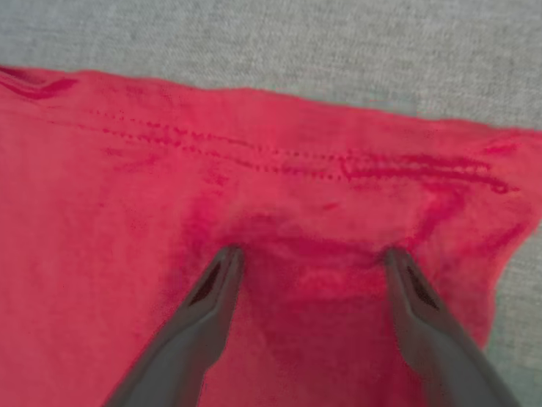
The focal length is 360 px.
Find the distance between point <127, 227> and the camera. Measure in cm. 12.2 cm.
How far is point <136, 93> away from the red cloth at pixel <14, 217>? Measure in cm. 6.1 cm.
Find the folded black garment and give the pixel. I can't answer that: there isn't a folded black garment in the photo.
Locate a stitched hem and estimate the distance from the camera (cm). <300, 159>, 11.2 cm
